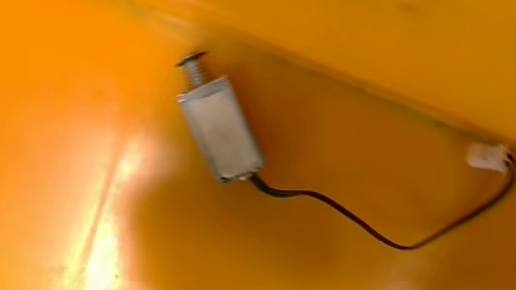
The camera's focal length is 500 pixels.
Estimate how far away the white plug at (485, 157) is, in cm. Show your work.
Physical size ≈ 1.0 cm
Endpoints: (467, 157), (508, 159)
Size in the image = sqrt((508 - 467)^2 + (159 - 157)^2) = 41 px
Distance = focal length * physical size / size in the image = 500 * 1.0 / 41 = 12.2 cm
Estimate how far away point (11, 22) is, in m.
0.109
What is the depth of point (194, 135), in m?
0.106
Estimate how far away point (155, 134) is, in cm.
11.5
